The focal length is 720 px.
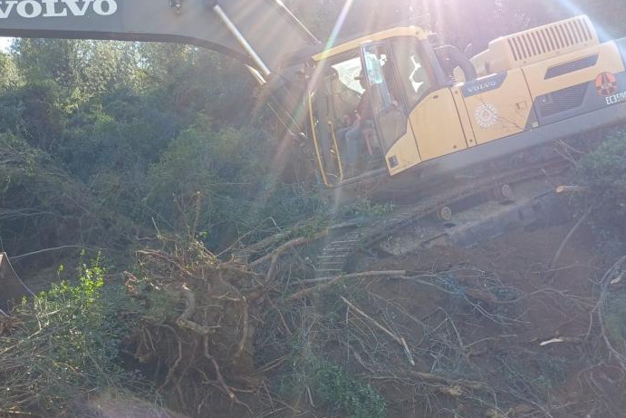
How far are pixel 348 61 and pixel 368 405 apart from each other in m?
4.23

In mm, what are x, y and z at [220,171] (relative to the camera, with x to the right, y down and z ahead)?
(-1185, -476, 9191)

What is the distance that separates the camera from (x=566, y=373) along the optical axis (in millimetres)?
5510

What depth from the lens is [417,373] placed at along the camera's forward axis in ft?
16.7

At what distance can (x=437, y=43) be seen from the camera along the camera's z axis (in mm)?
8522

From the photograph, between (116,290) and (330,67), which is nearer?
(116,290)

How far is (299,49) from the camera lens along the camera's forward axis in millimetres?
7948

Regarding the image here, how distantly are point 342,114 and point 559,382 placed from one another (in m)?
3.92

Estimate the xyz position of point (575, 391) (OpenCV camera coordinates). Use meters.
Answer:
(1.91, 1.33, 5.28)

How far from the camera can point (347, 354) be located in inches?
208

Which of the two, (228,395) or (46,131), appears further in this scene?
(46,131)

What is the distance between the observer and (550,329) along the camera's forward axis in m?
5.96

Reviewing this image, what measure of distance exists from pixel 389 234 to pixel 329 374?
8.22 ft

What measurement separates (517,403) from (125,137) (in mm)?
8075

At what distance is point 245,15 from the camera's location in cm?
762

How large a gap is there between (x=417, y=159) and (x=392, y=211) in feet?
2.16

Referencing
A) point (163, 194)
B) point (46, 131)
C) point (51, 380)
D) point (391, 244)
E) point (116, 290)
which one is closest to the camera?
point (51, 380)

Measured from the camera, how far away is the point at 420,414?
196 inches

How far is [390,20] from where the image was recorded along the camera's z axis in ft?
49.8

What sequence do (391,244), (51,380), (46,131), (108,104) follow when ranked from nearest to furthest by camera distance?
(51,380)
(391,244)
(46,131)
(108,104)

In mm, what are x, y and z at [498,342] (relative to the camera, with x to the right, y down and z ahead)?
(1489, 1069, 5810)

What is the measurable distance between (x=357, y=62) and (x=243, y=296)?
371 cm

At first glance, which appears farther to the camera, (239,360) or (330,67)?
(330,67)
